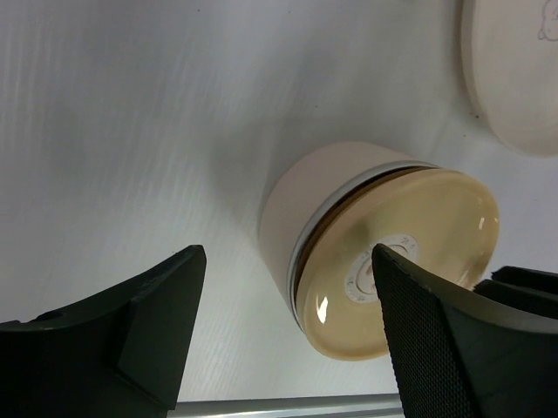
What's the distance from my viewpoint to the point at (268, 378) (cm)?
I'd say 27 cm.

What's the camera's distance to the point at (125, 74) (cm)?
Looks like 16 cm.

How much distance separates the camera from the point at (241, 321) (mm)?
242 mm or so.

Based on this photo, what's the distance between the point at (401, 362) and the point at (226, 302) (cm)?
Best guess: 14 cm.

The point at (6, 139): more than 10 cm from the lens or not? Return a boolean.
true

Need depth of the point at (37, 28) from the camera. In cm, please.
Estimated at 14 cm.

